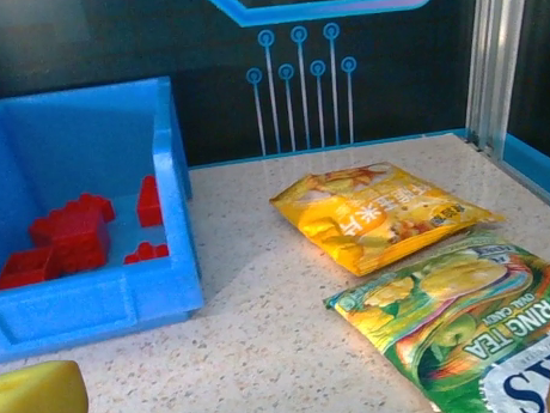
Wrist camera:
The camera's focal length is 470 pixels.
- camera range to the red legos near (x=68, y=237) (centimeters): 34.7
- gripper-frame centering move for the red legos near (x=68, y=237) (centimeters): 18.2 left; 9.9 down
